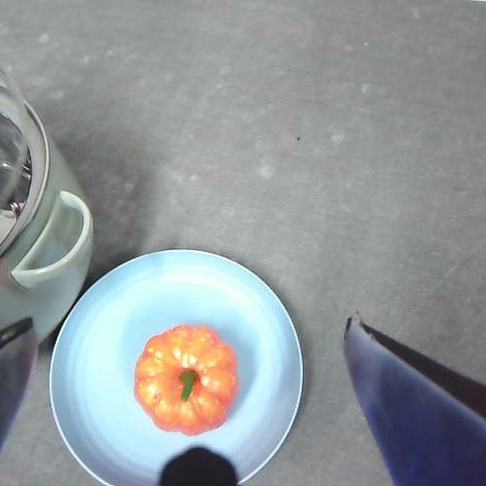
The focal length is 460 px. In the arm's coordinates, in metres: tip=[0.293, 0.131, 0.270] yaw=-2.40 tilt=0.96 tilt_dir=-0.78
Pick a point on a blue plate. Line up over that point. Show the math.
Blue plate: at (111, 333)
Spot straight below the gripper: (205, 463)
Error right in the picture ~ -0.081 m
Error up in the picture ~ 0.101 m
Picture right, in the arm's axes = (cos(yaw), sin(yaw)) = (cos(-2.40), sin(-2.40)) = (-0.737, -0.675)
Picture up, in the arm's axes = (-sin(yaw), cos(yaw)) = (0.675, -0.737)
Move = error right * picture right + error up * picture up = -0.081 * (-0.737, -0.675) + 0.101 * (0.675, -0.737) = (0.128, -0.020) m
Target = tip + move = (0.293, 0.131) + (0.128, -0.020) = (0.421, 0.111) m
Distance to move = sqrt(0.128**2 + (-0.020)**2) = 0.130 m
Already lined up (within 0.02 m)? 0.130 >= 0.02, so no
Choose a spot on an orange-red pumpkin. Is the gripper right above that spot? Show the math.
Orange-red pumpkin: at (186, 378)
Spot straight below the gripper: (205, 463)
Error right in the picture ~ -0.012 m
Error up in the picture ~ 0.046 m
Picture right, in the arm's axes = (cos(yaw), sin(yaw)) = (cos(-2.40), sin(-2.40)) = (-0.737, -0.675)
Picture up, in the arm's axes = (-sin(yaw), cos(yaw)) = (0.675, -0.737)
Move = error right * picture right + error up * picture up = -0.012 * (-0.737, -0.675) + 0.046 * (0.675, -0.737) = (0.040, -0.026) m
Target = tip + move = (0.293, 0.131) + (0.040, -0.026) = (0.333, 0.105) m
Distance to move = sqrt(0.040**2 + (-0.026)**2) = 0.048 m
Lined up (within 0.02 m)? 0.048 >= 0.02, so no
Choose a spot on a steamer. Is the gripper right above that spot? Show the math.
Steamer: at (52, 252)
Spot straight below the gripper: (205, 463)
Error right in the picture ~ -0.109 m
Error up in the picture ~ 0.123 m
Picture right, in the arm's axes = (cos(yaw), sin(yaw)) = (cos(-2.40), sin(-2.40)) = (-0.737, -0.675)
Picture up, in the arm's axes = (-sin(yaw), cos(yaw)) = (0.675, -0.737)
Move = error right * picture right + error up * picture up = -0.109 * (-0.737, -0.675) + 0.123 * (0.675, -0.737) = (0.163, -0.017) m
Target = tip + move = (0.293, 0.131) + (0.163, -0.017) = (0.456, 0.114) m
Distance to move = sqrt(0.163**2 + (-0.017)**2) = 0.164 m
Lined up (within 0.02 m)? 0.164 >= 0.02, so no
